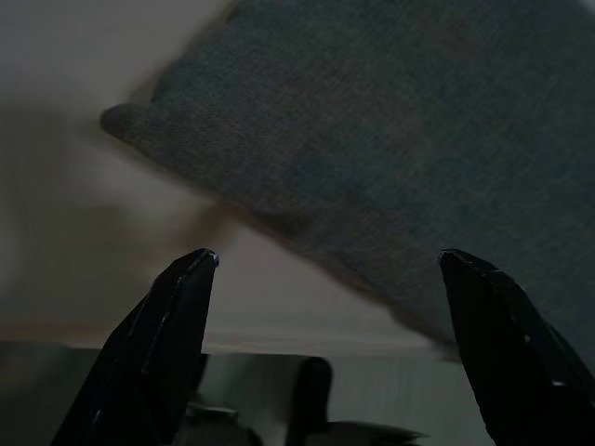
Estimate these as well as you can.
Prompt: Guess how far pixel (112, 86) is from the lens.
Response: approximately 16.7 centimeters

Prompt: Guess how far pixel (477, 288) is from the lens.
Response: approximately 9.0 centimeters

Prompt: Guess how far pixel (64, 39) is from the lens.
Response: approximately 16.7 centimeters

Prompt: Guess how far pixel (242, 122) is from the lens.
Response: approximately 16.1 centimeters

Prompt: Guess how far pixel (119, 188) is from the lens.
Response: approximately 16.7 centimeters

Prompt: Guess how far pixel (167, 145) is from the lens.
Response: approximately 16.6 centimeters

